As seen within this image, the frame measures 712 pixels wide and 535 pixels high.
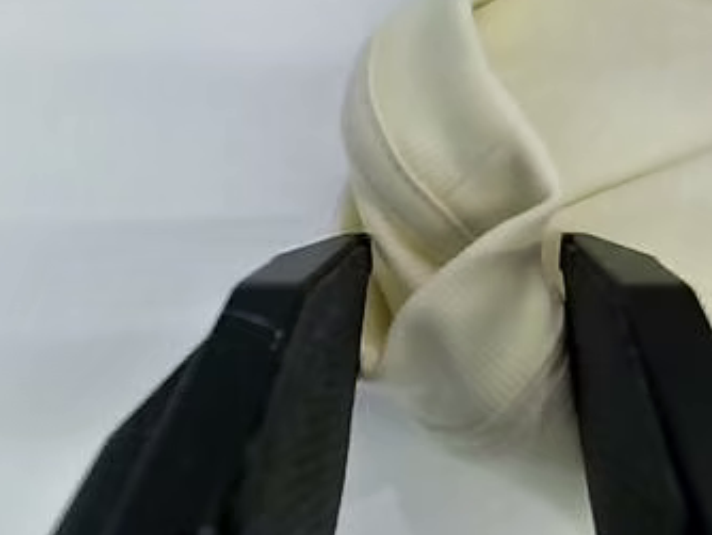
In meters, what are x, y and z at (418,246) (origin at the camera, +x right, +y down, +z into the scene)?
(0.010, -0.003, 0.103)

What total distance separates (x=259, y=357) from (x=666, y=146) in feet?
0.251

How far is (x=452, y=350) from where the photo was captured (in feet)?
0.292

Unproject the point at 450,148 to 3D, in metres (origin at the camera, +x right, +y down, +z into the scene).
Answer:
(0.015, -0.019, 0.102)

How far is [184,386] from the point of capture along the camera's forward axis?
68mm

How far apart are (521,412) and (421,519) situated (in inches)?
1.00

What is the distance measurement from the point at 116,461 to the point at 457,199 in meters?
0.057

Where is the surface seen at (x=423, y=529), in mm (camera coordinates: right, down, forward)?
(11, 39, 101)

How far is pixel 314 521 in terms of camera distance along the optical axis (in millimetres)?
76

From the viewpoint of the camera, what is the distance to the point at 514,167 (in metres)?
0.097

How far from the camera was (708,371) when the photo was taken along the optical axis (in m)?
0.060

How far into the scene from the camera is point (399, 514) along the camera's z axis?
0.334ft

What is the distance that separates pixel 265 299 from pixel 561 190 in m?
0.051

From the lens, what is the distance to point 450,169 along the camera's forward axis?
10.1 centimetres

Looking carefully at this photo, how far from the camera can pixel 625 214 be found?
0.097 m

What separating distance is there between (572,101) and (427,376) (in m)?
0.053

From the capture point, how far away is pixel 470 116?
10.2 centimetres
